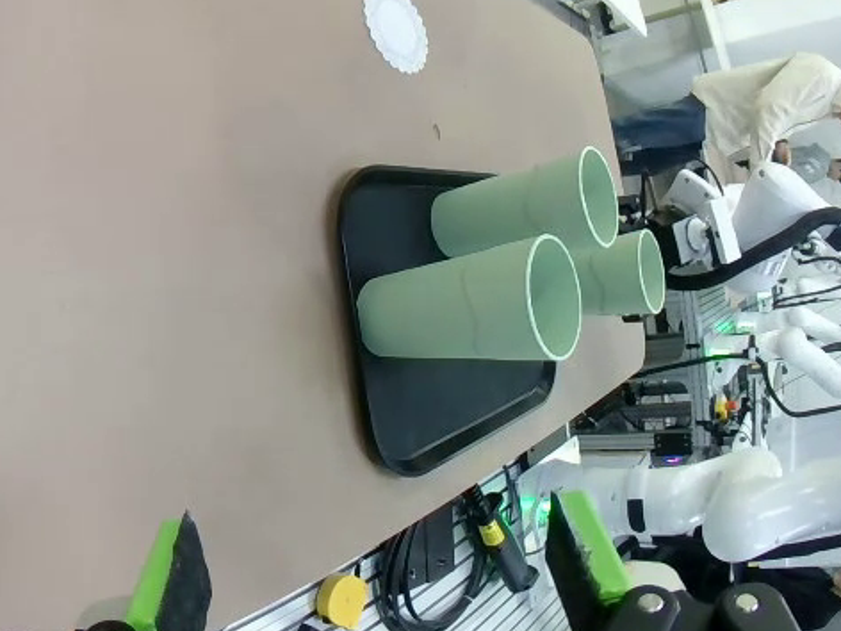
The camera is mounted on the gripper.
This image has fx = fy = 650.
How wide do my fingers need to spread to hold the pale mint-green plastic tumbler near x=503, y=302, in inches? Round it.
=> ~3 inches
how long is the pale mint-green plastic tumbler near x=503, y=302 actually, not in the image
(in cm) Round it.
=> ~17 centimetres
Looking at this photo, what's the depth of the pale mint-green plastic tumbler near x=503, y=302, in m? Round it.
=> ~0.41 metres
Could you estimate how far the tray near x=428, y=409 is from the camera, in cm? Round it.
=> ~57 centimetres
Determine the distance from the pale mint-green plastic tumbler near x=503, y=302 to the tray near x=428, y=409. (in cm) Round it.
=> ~19 centimetres
